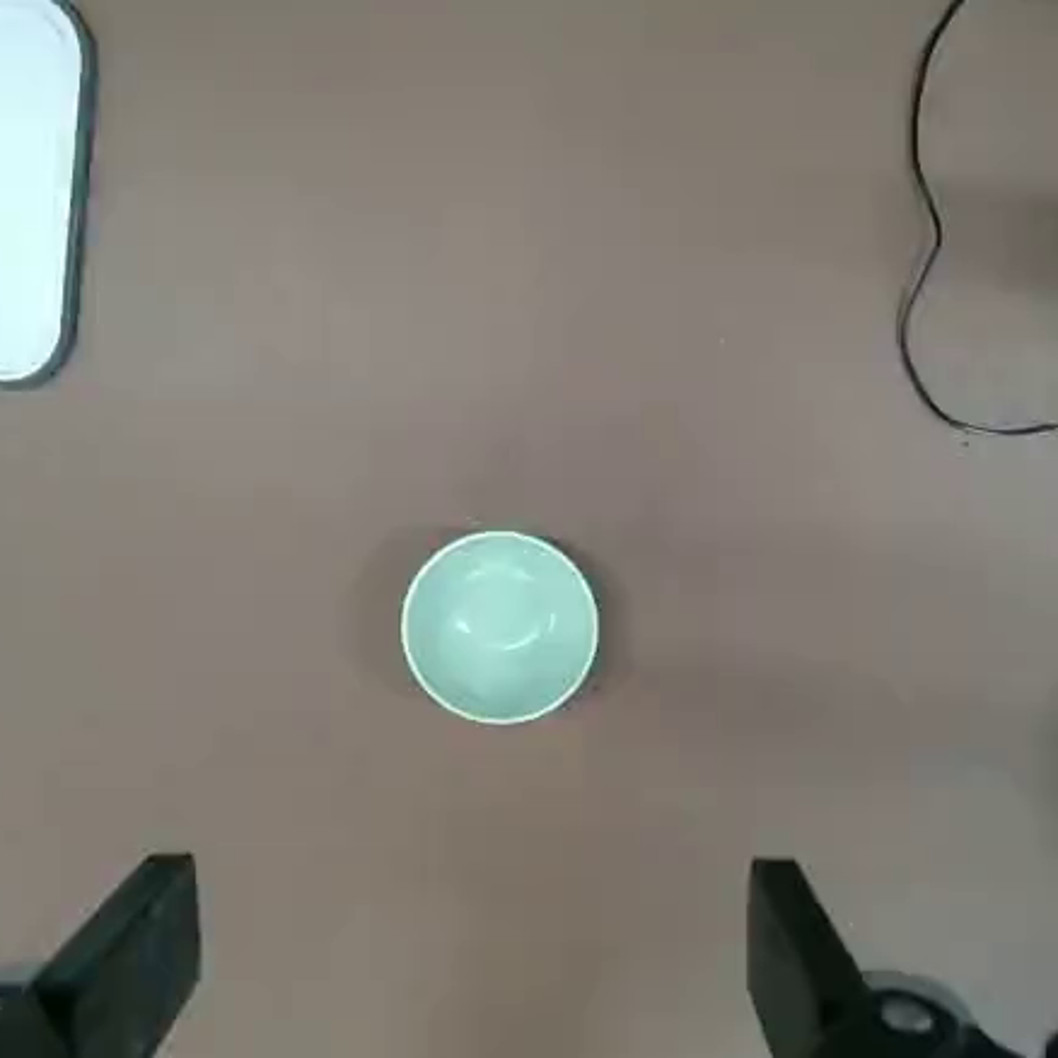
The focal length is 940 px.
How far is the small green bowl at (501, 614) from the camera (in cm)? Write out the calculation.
Real size ≈ 12.7 cm
Edges: (402, 628), (597, 628)
Size in pixels = 597 - 402 = 195 px
Depth = focal length · real size / size in pixels = 940 · 12.7 / 195 = 61.2 cm
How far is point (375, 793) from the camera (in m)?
0.647
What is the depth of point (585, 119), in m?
0.584
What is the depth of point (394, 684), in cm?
63.7
